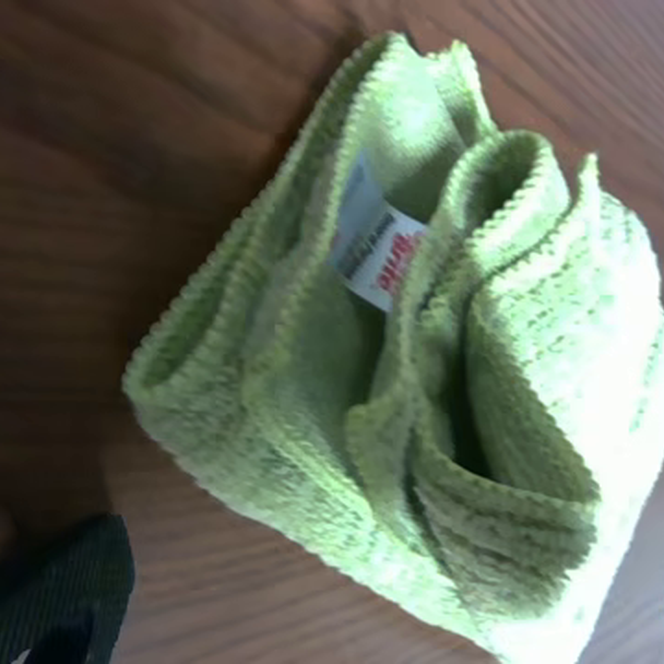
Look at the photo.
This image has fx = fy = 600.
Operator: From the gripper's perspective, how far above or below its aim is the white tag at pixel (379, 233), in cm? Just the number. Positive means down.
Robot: -3.5
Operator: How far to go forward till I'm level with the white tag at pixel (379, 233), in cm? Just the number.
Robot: 5.4
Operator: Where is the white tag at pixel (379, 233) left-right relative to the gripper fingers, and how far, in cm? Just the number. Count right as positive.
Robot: -0.3
